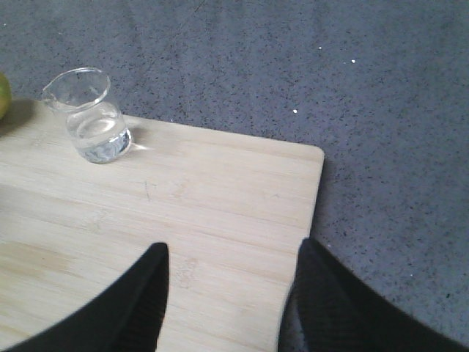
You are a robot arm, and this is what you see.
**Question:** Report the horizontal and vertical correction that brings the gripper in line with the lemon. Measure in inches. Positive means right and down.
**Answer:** (-7.8, -0.8)

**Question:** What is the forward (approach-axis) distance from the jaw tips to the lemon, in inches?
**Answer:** 8.7

